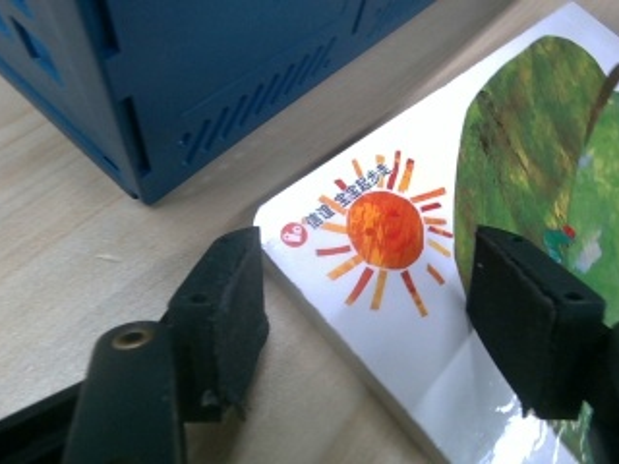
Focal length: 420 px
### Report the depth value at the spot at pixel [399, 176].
roughly 12.5 cm

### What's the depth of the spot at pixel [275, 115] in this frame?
roughly 13.9 cm

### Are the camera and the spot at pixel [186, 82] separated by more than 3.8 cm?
yes

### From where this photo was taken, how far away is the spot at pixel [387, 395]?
roughly 10.4 cm

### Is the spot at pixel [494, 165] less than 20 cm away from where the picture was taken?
yes

